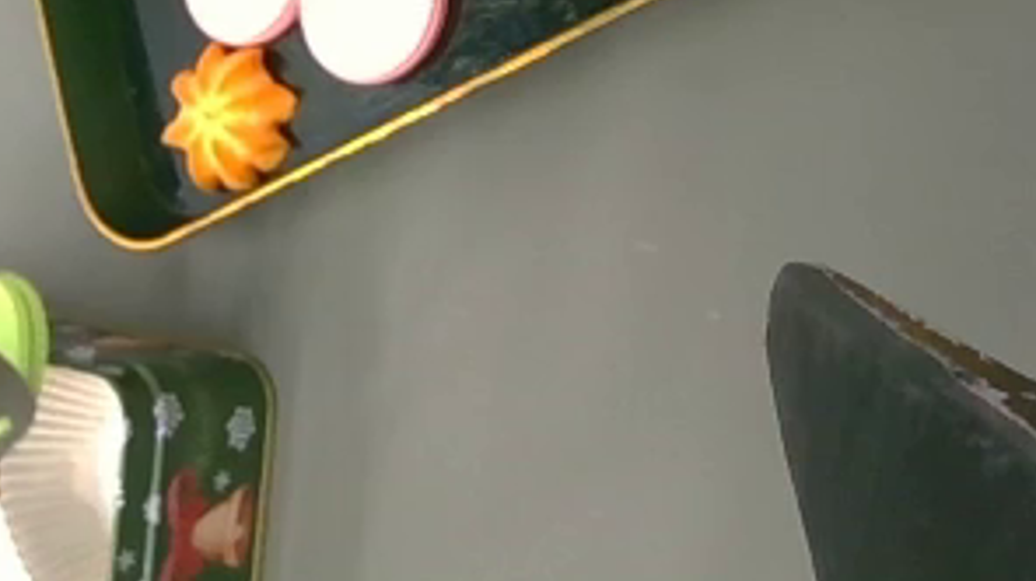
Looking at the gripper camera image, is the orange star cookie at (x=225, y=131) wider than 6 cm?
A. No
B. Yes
A.

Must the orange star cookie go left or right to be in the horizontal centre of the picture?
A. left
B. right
B.

